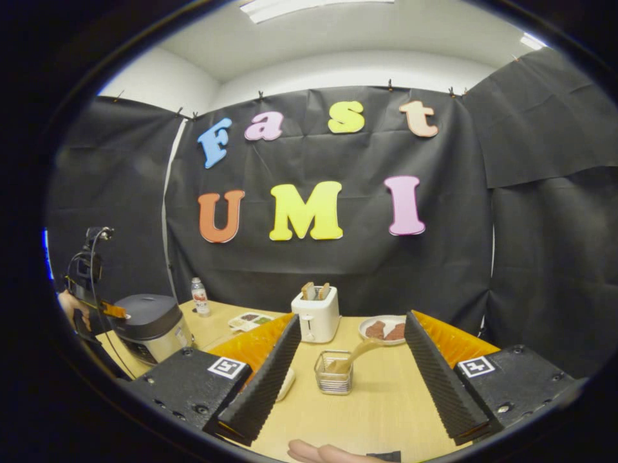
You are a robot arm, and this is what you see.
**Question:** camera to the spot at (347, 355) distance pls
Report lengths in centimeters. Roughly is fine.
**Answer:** Approximately 41 centimeters

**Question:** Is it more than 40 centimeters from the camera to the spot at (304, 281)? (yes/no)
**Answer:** Yes

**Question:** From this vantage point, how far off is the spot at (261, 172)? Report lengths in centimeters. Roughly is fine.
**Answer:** Approximately 103 centimeters

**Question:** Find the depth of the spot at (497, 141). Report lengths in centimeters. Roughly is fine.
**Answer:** Approximately 58 centimeters

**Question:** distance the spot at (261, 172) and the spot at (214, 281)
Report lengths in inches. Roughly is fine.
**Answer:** Approximately 28 inches

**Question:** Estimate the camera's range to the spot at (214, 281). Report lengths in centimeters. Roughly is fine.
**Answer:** Approximately 104 centimeters

